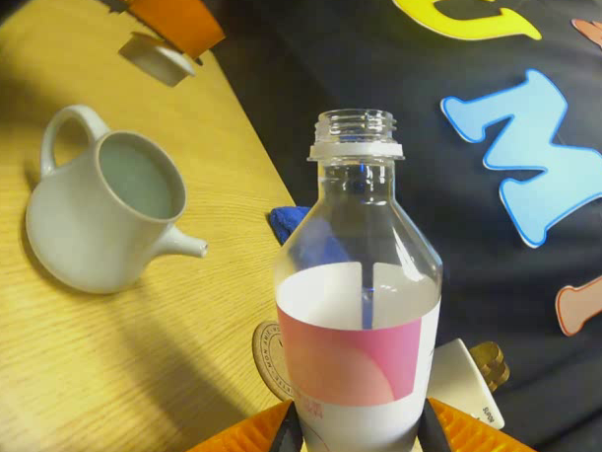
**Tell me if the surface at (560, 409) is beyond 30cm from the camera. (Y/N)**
Y

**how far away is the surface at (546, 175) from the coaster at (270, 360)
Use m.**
approx 0.629m

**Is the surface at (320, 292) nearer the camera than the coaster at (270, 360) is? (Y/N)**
Y

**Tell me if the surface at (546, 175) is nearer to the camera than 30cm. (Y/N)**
N

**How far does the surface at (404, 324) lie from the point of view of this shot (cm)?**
About 8.7cm.

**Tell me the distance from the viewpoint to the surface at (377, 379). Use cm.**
It's roughly 8.8cm from the lens.

